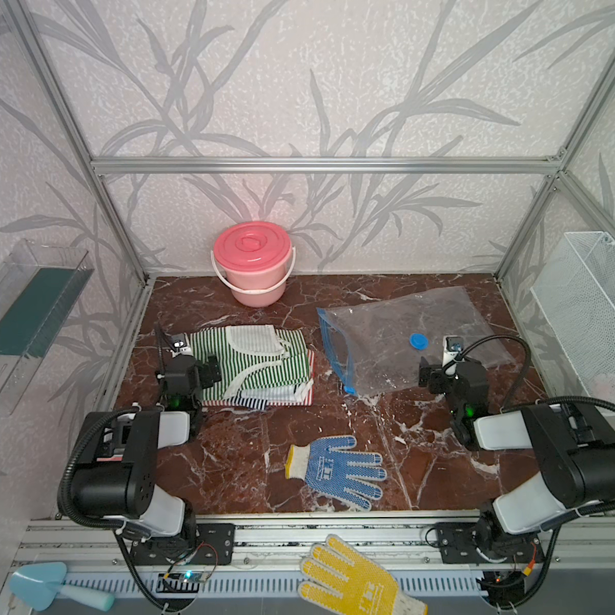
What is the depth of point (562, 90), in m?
0.847
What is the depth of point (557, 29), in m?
0.763
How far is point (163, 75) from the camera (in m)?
0.821
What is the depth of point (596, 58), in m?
0.798
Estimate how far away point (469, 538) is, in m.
0.750
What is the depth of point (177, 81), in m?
0.827
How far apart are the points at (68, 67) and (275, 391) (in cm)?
84.6
